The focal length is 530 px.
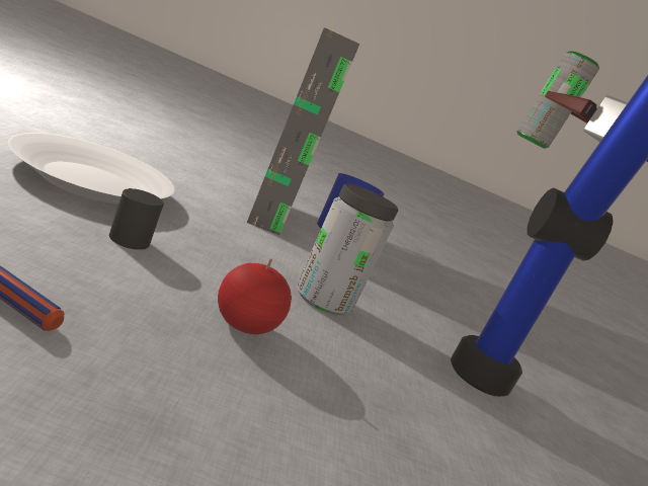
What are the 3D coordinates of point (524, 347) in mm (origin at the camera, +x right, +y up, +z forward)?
(291, -152, 761)

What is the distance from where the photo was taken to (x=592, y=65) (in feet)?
2.422

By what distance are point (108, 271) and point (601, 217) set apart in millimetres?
471

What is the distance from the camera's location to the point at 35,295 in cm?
36.6

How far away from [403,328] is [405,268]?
26.1 centimetres

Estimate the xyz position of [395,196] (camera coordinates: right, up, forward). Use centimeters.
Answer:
(21.4, 13.8, 157.9)

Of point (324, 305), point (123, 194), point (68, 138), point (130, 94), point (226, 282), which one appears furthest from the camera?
point (130, 94)

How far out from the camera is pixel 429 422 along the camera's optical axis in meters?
0.460

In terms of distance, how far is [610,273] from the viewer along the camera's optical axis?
2026 mm

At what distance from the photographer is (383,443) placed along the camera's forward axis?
0.403 meters

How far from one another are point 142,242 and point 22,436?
10.97 inches

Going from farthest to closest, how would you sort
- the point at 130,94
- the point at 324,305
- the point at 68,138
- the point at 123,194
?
the point at 130,94, the point at 68,138, the point at 324,305, the point at 123,194

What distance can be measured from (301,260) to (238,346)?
27.5cm

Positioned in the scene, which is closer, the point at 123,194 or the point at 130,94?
the point at 123,194

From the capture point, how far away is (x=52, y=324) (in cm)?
35.7

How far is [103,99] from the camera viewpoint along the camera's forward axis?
3.740 ft

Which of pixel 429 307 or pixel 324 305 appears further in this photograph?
pixel 429 307

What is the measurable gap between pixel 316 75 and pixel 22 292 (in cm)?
47.0

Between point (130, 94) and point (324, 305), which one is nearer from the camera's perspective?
point (324, 305)

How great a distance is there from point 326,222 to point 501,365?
0.791 feet

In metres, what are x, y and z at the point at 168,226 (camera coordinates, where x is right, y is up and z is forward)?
(-0.186, 0.020, 0.628)

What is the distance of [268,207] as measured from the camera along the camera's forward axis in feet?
2.484

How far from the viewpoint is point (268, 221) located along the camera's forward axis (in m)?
0.764
